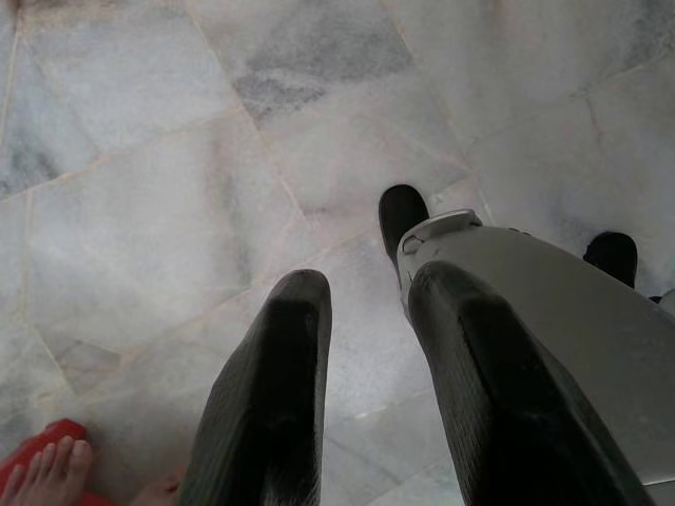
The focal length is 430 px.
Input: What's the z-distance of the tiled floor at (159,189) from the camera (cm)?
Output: 66 cm
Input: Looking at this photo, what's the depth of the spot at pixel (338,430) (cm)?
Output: 68 cm
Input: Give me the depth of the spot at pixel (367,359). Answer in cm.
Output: 67 cm
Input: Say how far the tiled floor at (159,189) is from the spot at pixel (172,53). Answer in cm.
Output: 21 cm
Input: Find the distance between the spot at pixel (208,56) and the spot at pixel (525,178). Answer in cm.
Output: 51 cm
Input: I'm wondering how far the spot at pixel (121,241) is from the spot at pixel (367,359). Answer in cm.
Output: 43 cm
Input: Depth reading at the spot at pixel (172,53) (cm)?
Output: 64 cm
